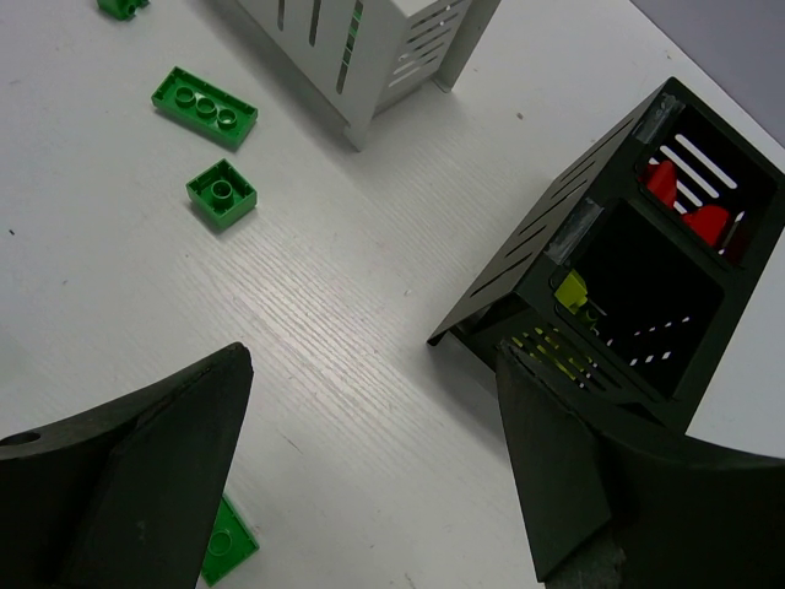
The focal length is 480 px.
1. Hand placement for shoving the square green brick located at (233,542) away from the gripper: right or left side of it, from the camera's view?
right
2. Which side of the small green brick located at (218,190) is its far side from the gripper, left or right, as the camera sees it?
left
